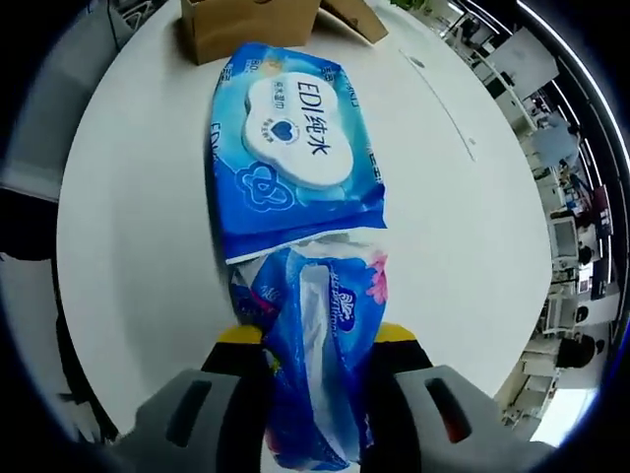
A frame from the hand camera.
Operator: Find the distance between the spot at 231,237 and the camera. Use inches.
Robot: It's about 3.7 inches away.
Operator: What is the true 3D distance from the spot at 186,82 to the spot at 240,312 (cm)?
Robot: Around 23.9 centimetres.
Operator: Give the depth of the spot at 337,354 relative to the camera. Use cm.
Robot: 6.8 centimetres, roughly.
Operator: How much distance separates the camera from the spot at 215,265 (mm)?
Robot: 130 millimetres, roughly.
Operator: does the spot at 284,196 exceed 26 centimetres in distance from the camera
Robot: no
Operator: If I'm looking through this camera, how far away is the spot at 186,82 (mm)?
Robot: Depth: 149 millimetres.
